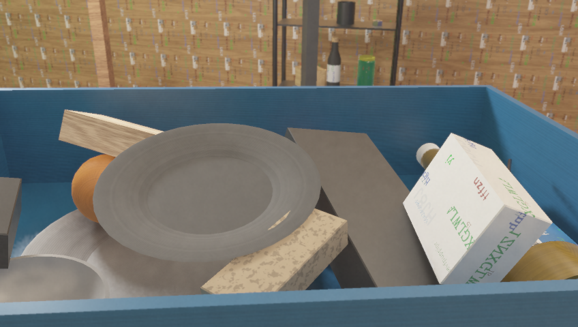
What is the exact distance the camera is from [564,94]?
2.49m

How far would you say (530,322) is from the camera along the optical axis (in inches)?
10.01

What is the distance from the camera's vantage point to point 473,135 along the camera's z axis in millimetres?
642

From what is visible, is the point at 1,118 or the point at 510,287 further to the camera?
the point at 1,118

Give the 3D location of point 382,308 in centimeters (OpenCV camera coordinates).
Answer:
(4.5, 7.0, 24.2)

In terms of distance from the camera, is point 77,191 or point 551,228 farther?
point 77,191

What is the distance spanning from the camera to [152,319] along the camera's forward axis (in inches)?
9.18

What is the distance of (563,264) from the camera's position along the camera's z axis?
13.50 inches

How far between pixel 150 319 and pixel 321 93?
415mm

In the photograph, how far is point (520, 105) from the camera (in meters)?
0.55

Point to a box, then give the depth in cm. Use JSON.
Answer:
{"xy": [472, 214], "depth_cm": 33.0}

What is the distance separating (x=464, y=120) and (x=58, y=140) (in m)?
0.50

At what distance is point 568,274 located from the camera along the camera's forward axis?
0.33 m

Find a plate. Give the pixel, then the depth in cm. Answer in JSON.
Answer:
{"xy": [206, 192], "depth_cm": 39.2}

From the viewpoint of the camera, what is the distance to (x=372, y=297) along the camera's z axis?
241 millimetres

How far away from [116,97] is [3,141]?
0.15 m

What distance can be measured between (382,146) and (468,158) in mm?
284

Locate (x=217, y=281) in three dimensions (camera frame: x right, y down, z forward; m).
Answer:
(-0.044, 0.072, 0.308)

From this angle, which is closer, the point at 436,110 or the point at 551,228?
the point at 551,228
